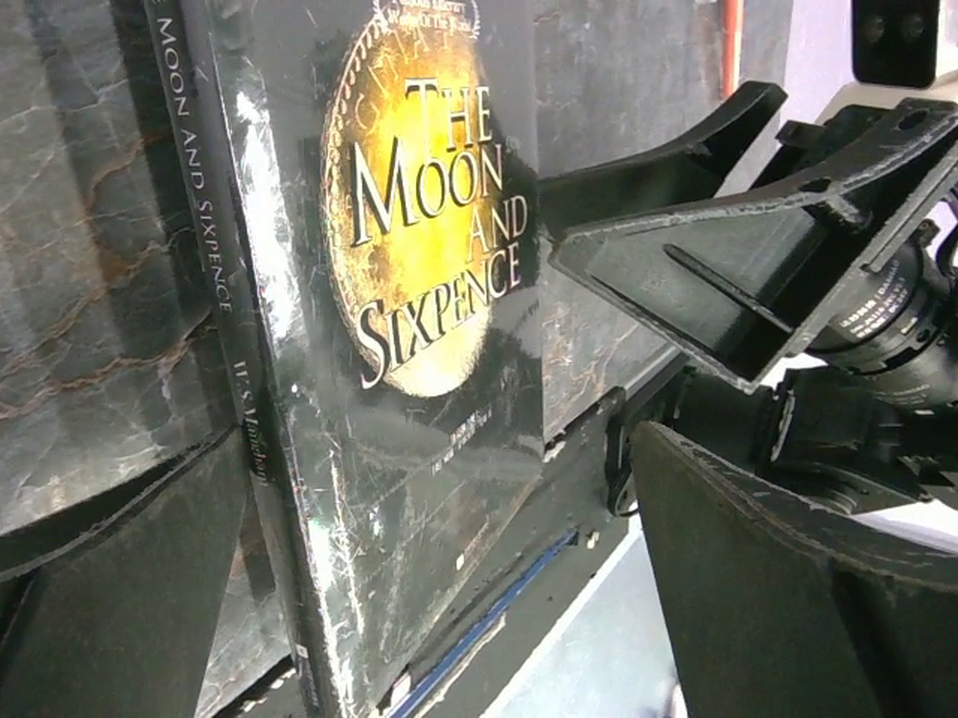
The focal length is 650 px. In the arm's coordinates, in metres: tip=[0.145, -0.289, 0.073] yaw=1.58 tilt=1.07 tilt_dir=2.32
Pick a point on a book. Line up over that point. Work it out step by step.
Book: pixel (359, 100)
Where the gripper would land: (367, 421)
Error right in the image ≈ 0.002 m
Error up in the image ≈ 0.076 m
Image right, in the arm's axes = (cos(yaw), sin(yaw)) = (cos(1.58), sin(1.58)) = (-0.009, 1.000)
Image up, in the arm's axes = (-sin(yaw), cos(yaw)) = (-1.000, -0.009)
Move = error right · image right + error up · image up = 0.002 · (-0.009, 1.000) + 0.076 · (-1.000, -0.009) = (-0.076, 0.001) m
Goal = tip + move = (0.145, -0.289) + (-0.076, 0.001) = (0.069, -0.288) m
Distance to move = √((-0.076)² + 0.001²) = 0.076 m
Lined up already (within 0.02 m)? 0.076 ≥ 0.02, so no
